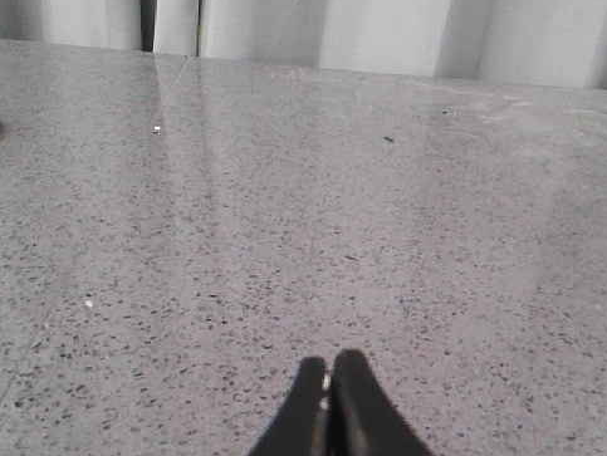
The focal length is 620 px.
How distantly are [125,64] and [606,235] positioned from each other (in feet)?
1.349

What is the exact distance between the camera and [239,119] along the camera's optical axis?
0.455 m

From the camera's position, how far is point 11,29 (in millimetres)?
615

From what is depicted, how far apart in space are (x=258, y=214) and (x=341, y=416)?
0.245 meters

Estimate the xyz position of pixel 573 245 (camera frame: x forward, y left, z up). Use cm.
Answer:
(33.0, -14.6, -0.9)

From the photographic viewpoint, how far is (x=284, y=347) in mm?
236

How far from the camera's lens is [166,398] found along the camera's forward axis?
0.209 m

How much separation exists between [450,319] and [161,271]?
12.7 centimetres

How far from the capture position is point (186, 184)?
354 millimetres

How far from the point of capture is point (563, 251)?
322 mm

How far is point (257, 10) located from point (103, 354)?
44.4 centimetres

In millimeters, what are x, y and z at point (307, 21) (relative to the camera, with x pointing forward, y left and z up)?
(625, -4, 207)

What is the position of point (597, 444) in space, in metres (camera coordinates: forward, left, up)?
(0.206, -0.099, -0.073)

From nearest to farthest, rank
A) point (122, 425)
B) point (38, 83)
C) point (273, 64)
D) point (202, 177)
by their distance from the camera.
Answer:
point (122, 425) < point (202, 177) < point (38, 83) < point (273, 64)

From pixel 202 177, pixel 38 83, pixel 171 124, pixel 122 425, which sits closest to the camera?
pixel 122 425

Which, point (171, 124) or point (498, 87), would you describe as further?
point (498, 87)

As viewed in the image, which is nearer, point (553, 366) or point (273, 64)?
point (553, 366)

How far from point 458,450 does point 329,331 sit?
0.069 m

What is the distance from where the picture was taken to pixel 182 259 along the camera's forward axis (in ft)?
0.933

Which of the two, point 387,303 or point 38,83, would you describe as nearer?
point 387,303

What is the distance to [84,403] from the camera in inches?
8.04

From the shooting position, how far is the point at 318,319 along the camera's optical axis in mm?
253

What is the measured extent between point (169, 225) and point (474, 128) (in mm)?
280
